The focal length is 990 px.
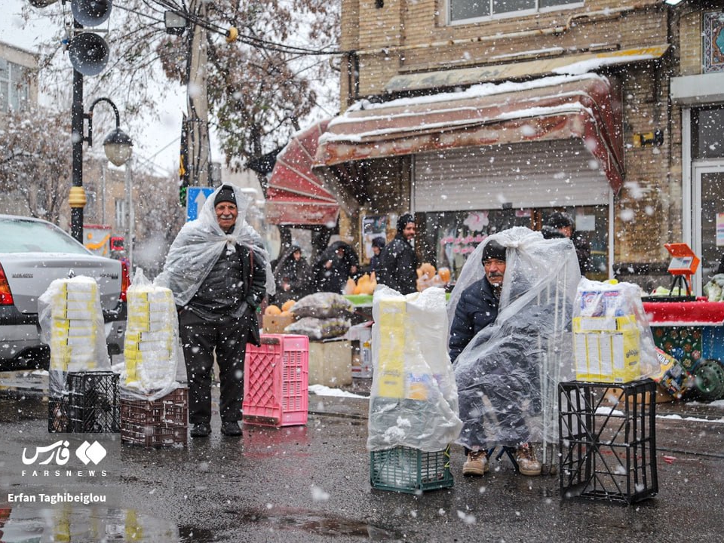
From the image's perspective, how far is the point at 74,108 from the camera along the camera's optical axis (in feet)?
48.7

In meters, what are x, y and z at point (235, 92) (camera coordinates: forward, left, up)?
(26.27, 3.35, 4.75)

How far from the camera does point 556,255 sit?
6.56 metres

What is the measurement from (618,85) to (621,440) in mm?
7906

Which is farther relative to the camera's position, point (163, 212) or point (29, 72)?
point (163, 212)

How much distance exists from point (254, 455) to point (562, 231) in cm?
304

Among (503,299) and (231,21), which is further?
(231,21)

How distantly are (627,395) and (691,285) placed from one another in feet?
27.9

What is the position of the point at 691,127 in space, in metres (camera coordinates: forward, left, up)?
(14.49, -4.84, 2.11)

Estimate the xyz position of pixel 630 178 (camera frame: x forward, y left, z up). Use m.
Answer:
(14.79, -4.01, 1.39)

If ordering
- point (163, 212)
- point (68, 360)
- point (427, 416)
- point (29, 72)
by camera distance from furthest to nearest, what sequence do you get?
point (163, 212)
point (29, 72)
point (68, 360)
point (427, 416)

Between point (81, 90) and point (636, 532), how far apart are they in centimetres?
1206

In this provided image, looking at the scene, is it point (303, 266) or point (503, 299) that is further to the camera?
point (303, 266)

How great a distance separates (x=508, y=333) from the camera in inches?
258

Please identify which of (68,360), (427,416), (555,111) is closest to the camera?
(427,416)

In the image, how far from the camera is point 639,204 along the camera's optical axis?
14.8 m

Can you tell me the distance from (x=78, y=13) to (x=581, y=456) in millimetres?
10687

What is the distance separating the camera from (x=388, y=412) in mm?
6003

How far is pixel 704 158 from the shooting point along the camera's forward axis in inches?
567

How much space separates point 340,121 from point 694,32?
18.2ft

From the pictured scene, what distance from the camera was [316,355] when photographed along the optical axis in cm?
1179

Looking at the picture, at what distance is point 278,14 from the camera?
26389 millimetres

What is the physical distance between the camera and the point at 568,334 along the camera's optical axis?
21.3 ft
